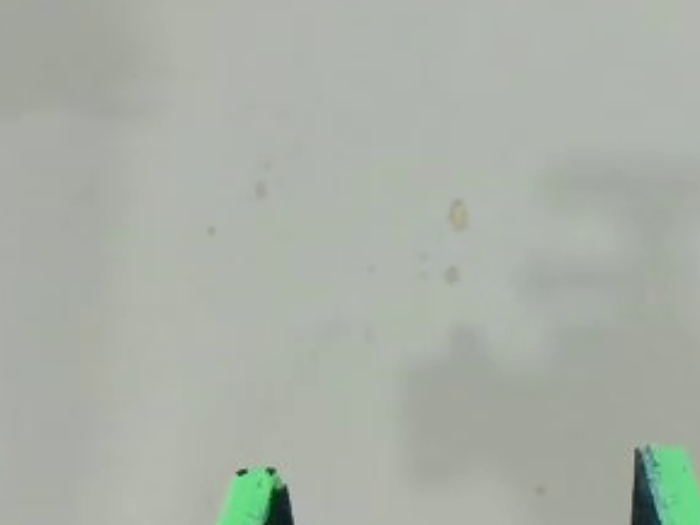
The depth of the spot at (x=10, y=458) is 15 in.
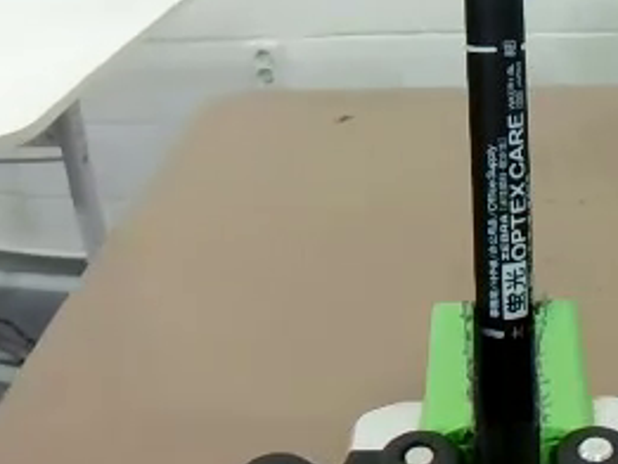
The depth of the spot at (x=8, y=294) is 79 in.
